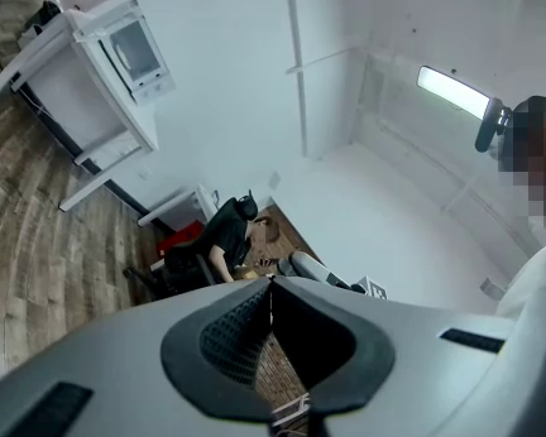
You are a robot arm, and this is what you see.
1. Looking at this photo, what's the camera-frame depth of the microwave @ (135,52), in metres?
0.64
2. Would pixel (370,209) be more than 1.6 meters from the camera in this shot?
yep
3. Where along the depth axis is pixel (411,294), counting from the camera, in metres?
1.90
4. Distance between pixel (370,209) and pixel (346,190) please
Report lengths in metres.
0.41
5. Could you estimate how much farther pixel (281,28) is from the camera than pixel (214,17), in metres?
0.26
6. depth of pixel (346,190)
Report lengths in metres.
2.52
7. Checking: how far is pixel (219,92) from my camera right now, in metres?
1.38
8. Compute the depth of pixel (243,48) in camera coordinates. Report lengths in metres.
1.17
